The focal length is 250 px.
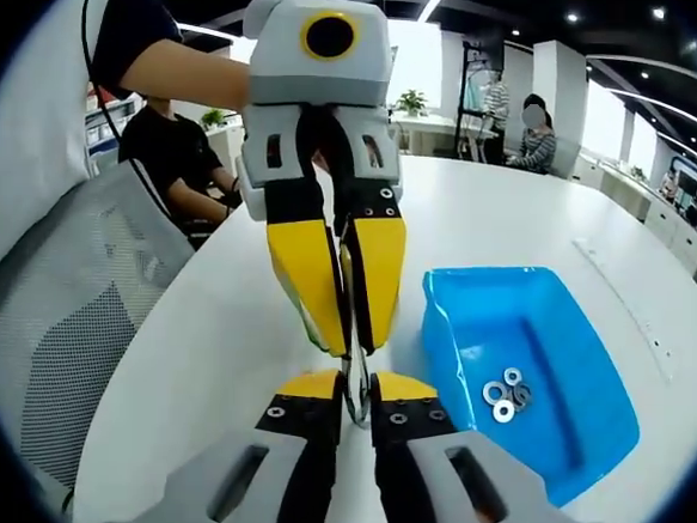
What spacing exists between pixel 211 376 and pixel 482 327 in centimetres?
22.1

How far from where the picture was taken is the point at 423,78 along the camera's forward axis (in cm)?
324.4

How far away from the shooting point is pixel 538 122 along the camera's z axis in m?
1.322

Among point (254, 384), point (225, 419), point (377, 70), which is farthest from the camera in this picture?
point (254, 384)

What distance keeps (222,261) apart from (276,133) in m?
0.212

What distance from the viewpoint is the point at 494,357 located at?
0.528 ft

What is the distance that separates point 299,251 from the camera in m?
0.083

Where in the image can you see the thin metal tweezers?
(354, 377)

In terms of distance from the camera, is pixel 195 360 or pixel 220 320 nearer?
pixel 195 360

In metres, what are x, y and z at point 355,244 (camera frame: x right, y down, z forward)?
(0.003, -0.006, 0.091)

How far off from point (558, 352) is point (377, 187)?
187 mm

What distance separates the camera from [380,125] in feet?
0.412

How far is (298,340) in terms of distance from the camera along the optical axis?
0.189 metres

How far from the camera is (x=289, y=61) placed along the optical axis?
3.71 inches

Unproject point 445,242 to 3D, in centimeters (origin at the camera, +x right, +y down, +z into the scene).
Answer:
(12.0, -2.4, 29.8)

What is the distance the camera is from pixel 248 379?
0.158m

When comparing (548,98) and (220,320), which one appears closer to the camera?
(220,320)

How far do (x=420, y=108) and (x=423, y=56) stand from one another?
1598mm
